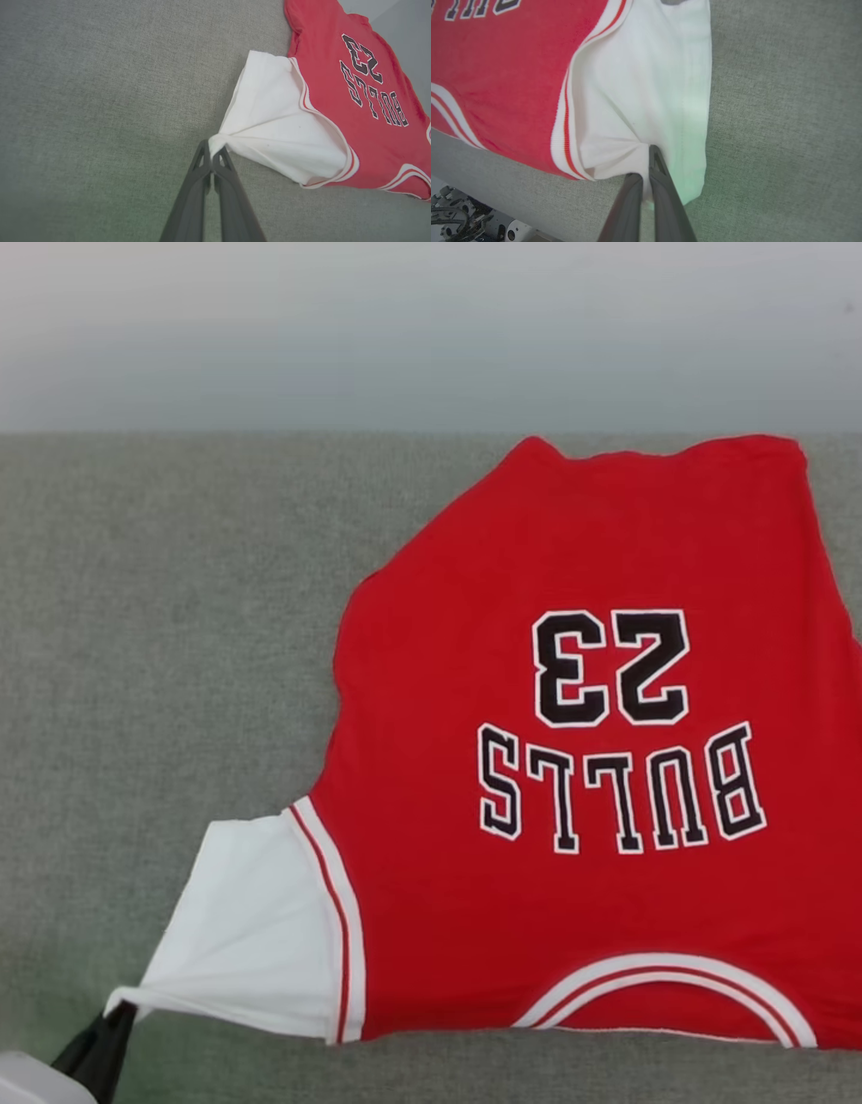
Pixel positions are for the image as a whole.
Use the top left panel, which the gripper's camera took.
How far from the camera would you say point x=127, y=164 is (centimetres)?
12.0 centimetres.
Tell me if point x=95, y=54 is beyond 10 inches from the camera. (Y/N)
N.
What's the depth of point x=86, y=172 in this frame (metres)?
0.112 metres.
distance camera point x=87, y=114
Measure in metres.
0.119 metres.
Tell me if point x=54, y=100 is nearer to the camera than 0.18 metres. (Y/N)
Y.
